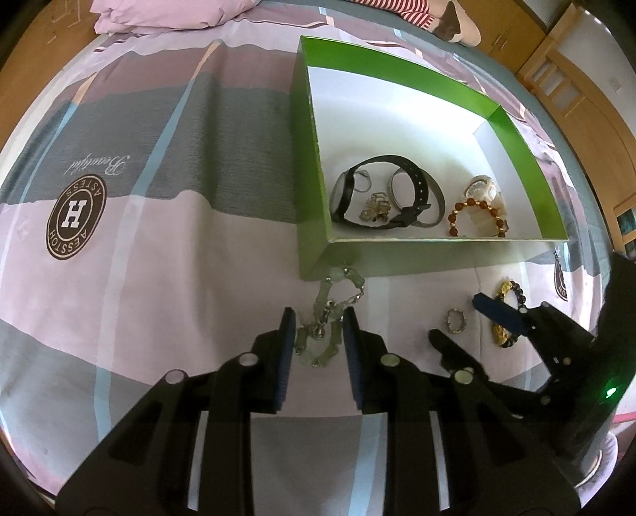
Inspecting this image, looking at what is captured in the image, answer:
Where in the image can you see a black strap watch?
(358, 191)

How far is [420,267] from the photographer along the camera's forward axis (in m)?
0.156

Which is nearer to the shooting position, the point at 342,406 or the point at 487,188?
the point at 342,406

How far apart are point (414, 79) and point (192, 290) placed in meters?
0.281

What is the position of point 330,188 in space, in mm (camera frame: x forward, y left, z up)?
(184, -9, 49)

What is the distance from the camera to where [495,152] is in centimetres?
24.2

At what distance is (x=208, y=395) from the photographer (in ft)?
0.216

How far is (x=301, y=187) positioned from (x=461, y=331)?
0.167 meters

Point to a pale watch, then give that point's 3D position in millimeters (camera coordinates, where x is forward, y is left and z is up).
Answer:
(483, 193), at (181, -150, 54)

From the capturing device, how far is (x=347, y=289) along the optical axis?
15.9cm

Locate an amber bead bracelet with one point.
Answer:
[473, 216]

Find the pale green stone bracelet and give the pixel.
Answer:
[324,318]

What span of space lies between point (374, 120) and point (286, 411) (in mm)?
267

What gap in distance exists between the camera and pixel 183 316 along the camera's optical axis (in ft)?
0.419

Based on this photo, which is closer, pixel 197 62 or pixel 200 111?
pixel 200 111

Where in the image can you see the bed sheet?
(159, 258)

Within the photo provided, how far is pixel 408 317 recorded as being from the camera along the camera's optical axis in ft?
0.535

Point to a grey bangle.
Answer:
[433, 199]

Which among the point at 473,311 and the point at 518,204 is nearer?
the point at 473,311

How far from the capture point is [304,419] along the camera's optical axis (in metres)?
0.125

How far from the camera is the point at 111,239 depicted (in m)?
0.131

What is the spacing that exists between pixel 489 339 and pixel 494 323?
1.7 centimetres

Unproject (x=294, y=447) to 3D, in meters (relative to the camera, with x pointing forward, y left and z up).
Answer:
(0.117, 0.015, -0.123)
